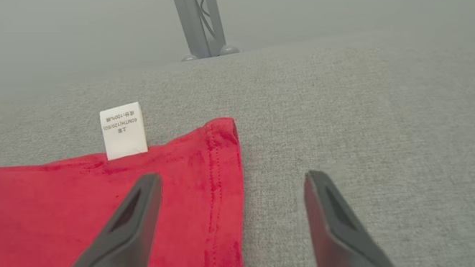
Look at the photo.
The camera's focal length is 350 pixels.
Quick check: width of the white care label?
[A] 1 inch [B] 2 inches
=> A
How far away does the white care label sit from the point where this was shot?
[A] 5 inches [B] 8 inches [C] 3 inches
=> B
